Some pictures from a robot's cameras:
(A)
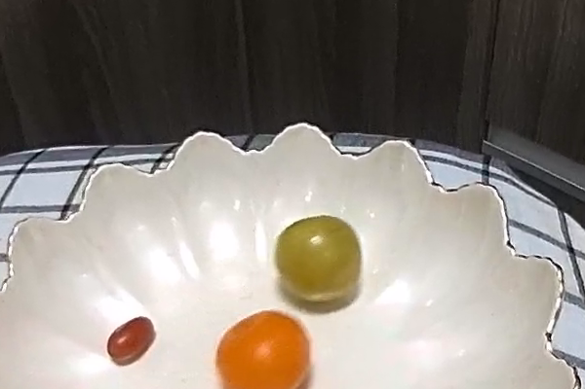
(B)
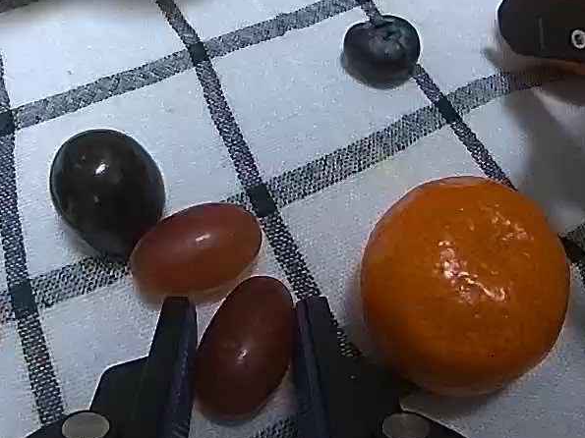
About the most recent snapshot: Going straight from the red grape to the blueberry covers 3.8 in.
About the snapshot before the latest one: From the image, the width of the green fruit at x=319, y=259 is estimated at 1.8 in.
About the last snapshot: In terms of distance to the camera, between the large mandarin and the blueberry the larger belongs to the blueberry.
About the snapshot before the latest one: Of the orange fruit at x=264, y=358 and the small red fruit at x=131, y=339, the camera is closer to the orange fruit.
